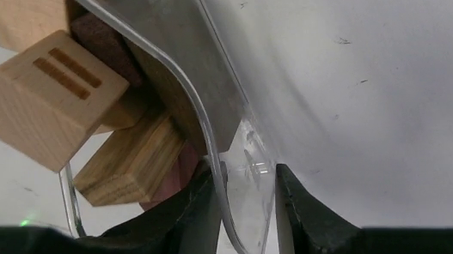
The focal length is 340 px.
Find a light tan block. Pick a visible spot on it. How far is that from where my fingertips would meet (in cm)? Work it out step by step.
Where the fingertips would meet: pixel (249, 169), depth ≈ 14.9 cm
Light tan block: pixel (49, 97), depth ≈ 10.1 cm
Ahead = object depth − fingertip depth = 10.1 − 14.9 = -4.8 cm
Right of the fingertips ≈ -5.8 cm
Down from the fingertips ≈ -2.8 cm
Distance = √(ahead² + right² + down²) = √((-4.8)² + (-5.8)² + (-2.8)²) = 8.0 cm
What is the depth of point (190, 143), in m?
0.142
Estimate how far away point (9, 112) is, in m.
0.104
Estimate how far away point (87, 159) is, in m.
0.213
